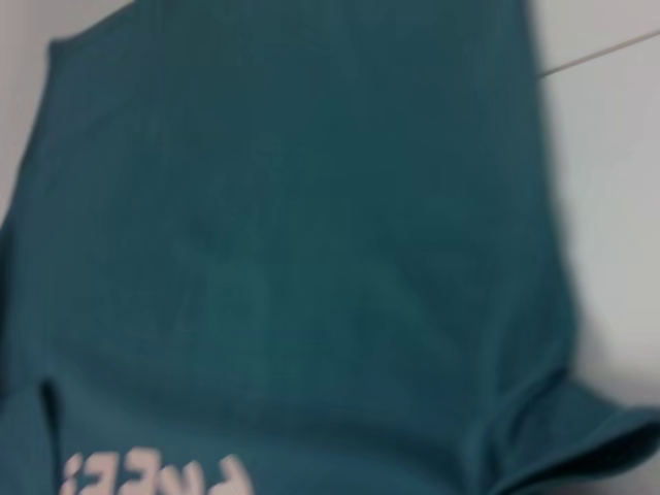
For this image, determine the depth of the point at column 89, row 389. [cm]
About 44.6 cm from the camera.
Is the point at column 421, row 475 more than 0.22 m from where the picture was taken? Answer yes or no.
Yes
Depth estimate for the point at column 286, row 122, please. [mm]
Estimated at 437 mm.
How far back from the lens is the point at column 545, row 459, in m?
Around 0.252 m.
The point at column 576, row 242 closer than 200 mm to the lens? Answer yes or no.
No
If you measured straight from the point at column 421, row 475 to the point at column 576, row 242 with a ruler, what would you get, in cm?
Looks like 12.7 cm.
